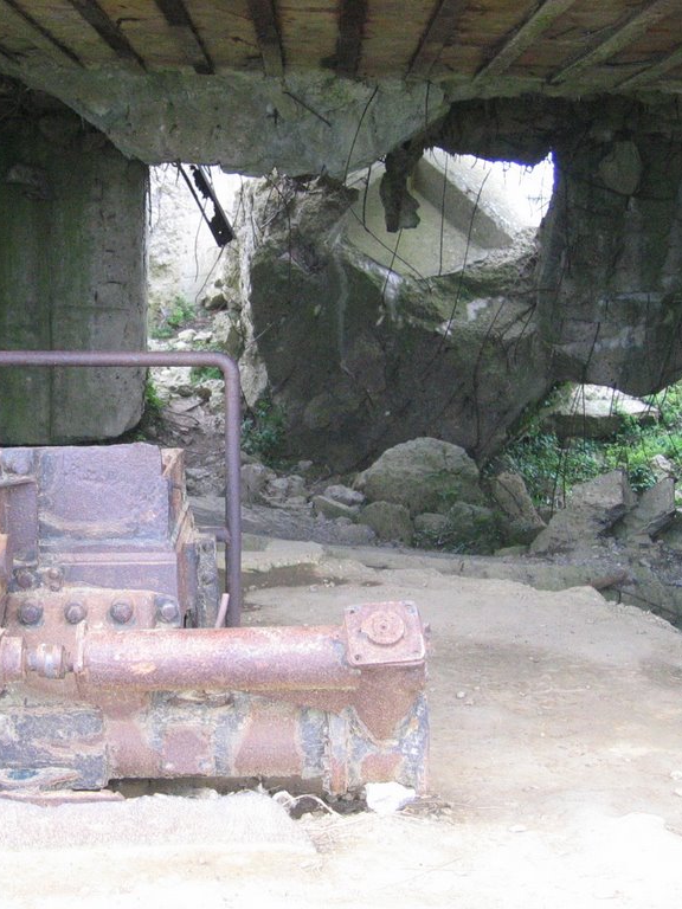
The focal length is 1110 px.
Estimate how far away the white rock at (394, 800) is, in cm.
234.2
